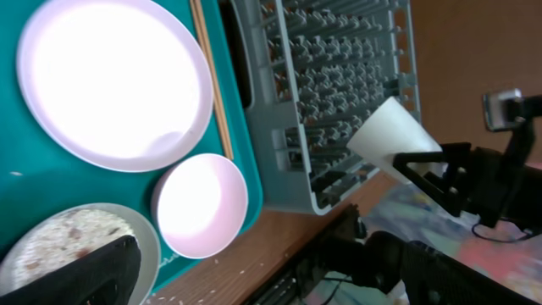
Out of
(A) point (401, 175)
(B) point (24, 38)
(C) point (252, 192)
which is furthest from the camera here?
(C) point (252, 192)

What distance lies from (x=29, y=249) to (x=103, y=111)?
0.14 metres

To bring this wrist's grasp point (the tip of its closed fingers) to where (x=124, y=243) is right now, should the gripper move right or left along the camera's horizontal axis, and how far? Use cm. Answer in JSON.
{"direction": "left", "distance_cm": 4.5}

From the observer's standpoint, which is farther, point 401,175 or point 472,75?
point 472,75

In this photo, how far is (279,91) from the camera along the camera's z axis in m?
0.37

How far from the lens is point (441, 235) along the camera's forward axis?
0.90 meters

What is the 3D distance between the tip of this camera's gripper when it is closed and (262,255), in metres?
0.37

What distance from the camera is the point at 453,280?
7.0 centimetres

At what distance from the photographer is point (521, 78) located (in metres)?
0.66

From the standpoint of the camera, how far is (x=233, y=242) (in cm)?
40.0

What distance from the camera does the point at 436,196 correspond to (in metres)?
0.28

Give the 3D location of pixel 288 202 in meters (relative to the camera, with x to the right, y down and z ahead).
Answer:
(0.025, 0.071, 0.404)

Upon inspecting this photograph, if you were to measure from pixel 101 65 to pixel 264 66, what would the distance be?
7.50 inches

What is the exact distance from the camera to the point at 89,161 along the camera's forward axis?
254mm

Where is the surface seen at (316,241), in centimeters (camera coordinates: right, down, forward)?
(8.4, 16.5, 51.9)

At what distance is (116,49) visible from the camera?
28.6 cm

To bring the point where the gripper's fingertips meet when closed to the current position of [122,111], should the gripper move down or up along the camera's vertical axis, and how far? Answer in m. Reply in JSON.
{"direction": "up", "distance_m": 0.079}

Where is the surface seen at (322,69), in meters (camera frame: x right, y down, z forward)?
(0.095, -0.157, 0.515)

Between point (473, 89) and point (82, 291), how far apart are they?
0.91 m

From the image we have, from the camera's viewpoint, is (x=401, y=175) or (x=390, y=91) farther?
(x=390, y=91)

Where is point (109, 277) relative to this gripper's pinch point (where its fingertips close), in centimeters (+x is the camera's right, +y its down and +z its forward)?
(-4.5, 0.2, -1.7)

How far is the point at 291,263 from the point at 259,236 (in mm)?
89

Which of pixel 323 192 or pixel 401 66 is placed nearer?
pixel 323 192

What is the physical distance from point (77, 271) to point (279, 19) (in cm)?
33.1

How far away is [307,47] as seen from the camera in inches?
18.79

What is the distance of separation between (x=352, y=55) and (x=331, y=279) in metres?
0.45

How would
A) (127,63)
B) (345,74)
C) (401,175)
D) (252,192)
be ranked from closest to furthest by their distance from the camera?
1. (127,63)
2. (401,175)
3. (252,192)
4. (345,74)
